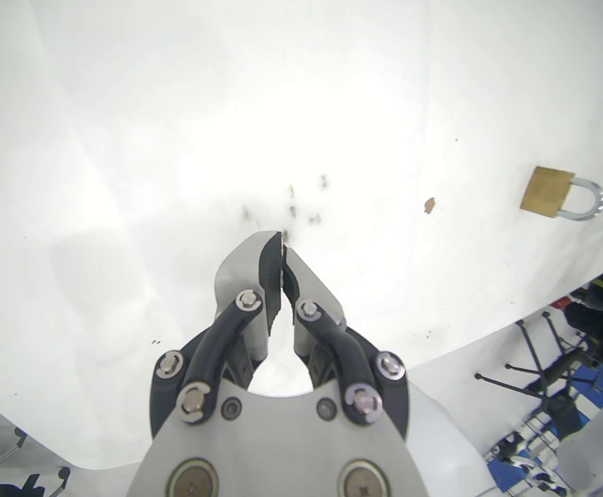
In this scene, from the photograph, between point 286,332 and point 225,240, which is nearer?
point 225,240

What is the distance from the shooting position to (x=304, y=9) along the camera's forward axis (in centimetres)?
10.8

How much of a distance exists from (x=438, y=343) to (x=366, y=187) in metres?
0.266

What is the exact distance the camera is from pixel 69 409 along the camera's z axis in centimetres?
18.2

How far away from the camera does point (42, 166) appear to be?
10.6 cm

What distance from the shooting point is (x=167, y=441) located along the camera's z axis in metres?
0.052

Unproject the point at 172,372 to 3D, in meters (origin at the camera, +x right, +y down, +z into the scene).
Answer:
(-0.036, 0.039, 0.070)

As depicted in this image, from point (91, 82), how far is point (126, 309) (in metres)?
0.136

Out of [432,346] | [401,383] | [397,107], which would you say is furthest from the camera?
[432,346]

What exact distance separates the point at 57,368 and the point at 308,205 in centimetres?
23.0

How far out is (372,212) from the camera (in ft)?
0.572

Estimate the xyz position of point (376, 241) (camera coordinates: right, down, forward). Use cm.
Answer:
(7.6, -0.8, 18.8)

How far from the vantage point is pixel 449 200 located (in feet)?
0.634

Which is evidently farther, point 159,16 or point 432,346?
point 432,346

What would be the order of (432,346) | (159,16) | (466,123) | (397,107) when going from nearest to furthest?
(159,16) < (397,107) < (466,123) < (432,346)

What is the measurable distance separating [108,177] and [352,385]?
14.9 centimetres

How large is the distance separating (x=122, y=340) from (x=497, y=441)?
20.157 feet

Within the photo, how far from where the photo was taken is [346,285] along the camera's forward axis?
200 millimetres

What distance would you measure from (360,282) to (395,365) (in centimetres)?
13.7

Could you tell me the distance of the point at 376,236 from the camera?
186 millimetres

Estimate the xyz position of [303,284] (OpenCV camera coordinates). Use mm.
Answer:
(8, 15, 104)

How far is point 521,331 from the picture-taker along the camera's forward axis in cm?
185.9

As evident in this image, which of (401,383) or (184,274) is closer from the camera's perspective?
(401,383)
